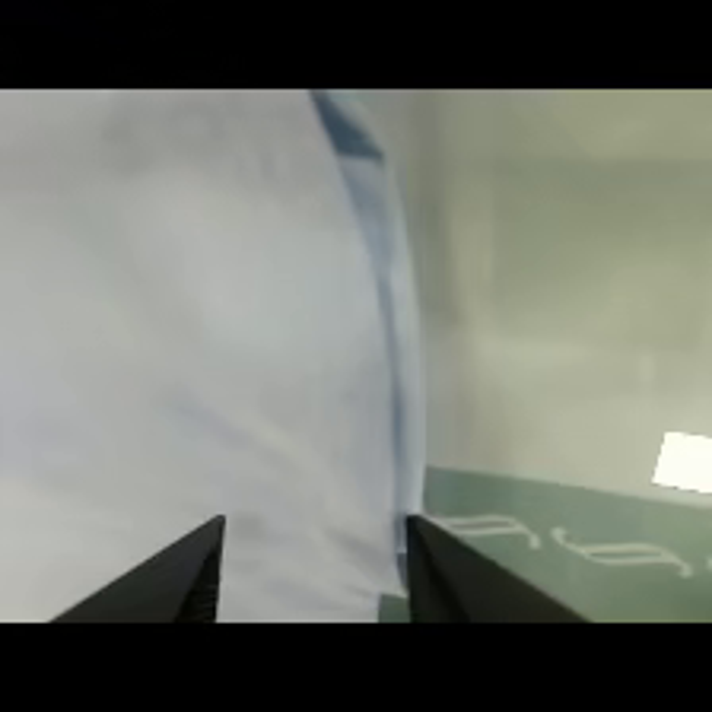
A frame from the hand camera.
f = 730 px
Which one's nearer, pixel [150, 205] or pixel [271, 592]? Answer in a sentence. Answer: The nearer one is pixel [150, 205].
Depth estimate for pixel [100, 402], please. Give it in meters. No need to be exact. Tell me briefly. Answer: About 0.24m.
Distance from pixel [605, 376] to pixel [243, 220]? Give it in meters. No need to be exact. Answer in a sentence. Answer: That's roughly 0.09m.
